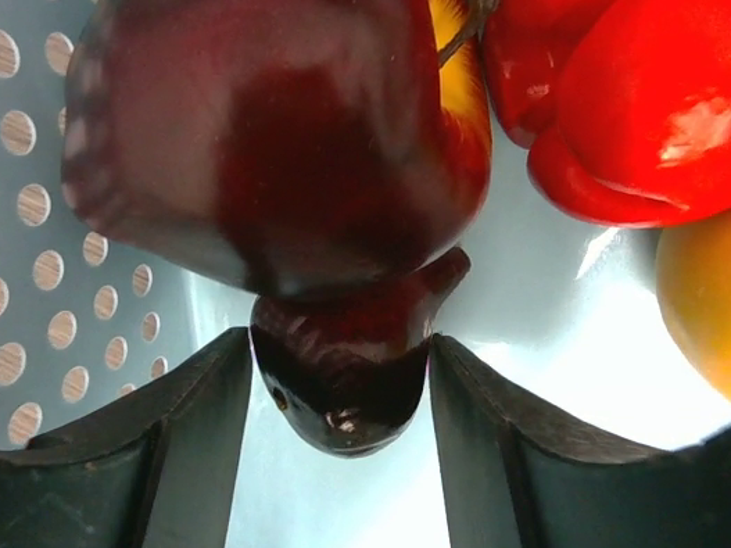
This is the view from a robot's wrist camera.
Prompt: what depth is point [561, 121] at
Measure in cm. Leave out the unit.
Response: 9.1

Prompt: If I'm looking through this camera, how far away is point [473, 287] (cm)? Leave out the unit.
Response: 15.7

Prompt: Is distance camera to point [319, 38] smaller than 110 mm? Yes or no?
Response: Yes

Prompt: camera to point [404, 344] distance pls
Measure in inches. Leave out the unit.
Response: 4.9

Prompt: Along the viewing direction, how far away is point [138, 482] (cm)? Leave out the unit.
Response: 6.8

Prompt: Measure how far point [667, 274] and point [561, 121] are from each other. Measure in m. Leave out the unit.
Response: 0.050

